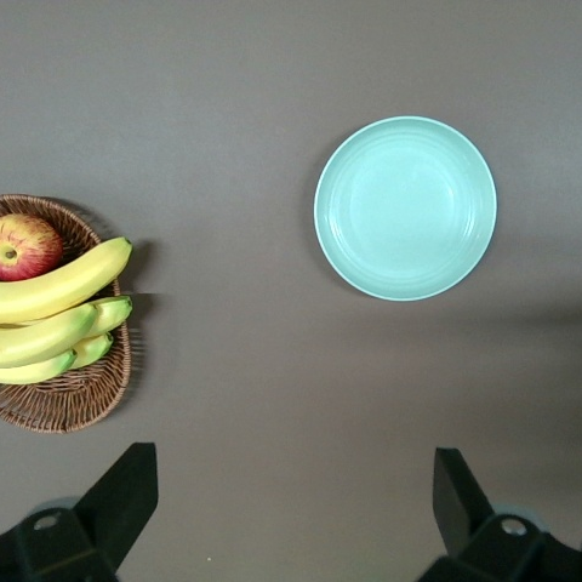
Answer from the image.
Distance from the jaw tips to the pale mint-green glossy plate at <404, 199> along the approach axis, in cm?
37.9 centimeters
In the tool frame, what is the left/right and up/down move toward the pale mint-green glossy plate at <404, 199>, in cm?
right by 9.7 centimeters and up by 13.9 centimeters
